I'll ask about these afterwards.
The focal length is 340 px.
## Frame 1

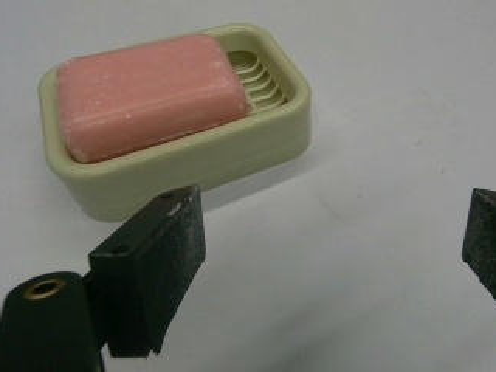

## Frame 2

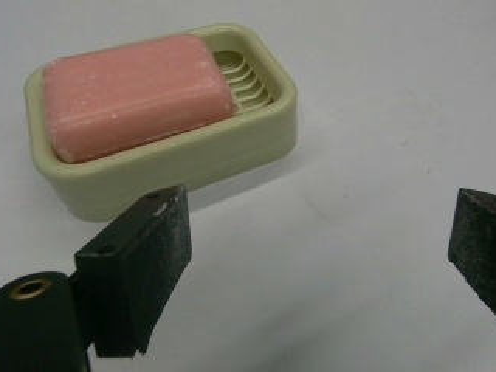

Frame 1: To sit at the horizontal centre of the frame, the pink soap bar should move right.
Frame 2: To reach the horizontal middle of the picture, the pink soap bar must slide right.
